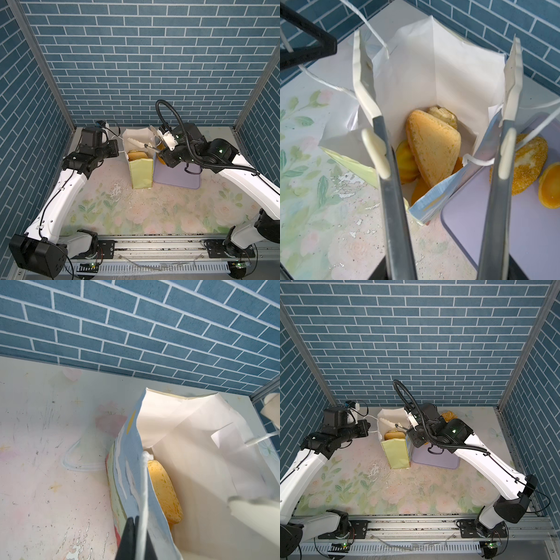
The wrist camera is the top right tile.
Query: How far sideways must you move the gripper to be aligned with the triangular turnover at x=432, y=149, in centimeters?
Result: 1.5 cm to the left
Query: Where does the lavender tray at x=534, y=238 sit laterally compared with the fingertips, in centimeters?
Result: 19.6 cm to the right
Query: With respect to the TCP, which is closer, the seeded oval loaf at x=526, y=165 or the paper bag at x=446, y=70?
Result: The paper bag
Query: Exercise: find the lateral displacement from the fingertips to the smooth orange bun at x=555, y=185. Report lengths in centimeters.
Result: 23.6 cm to the right
